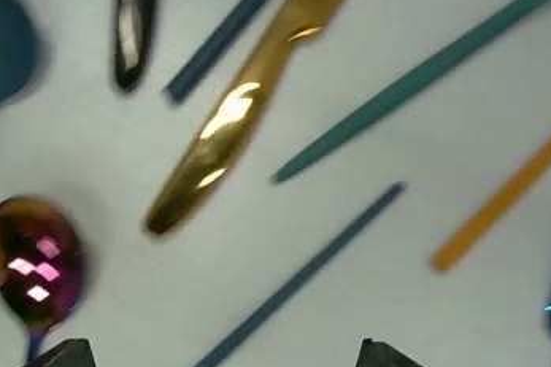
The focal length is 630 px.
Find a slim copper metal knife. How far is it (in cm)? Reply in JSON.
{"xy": [307, 11], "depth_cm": 24.4}
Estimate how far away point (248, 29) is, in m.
0.247
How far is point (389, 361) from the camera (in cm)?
12.3
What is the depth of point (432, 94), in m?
0.244
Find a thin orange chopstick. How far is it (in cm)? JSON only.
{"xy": [469, 234], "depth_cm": 24.1}
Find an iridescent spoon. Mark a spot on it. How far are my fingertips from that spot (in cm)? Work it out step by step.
Where the fingertips would meet: at (221, 355), depth ≈ 14.9 cm
Iridescent spoon: at (34, 250), depth ≈ 22.1 cm
Forward = object depth - fingertip depth = 22.1 - 14.9 = 7.2 cm
Right of the fingertips ≈ -6.6 cm
Down from the fingertips ≈ -2.7 cm
Distance = √(forward² + right² + down²) = √(7.2² + (-6.6)² + (-2.7)²) = 10.1 cm
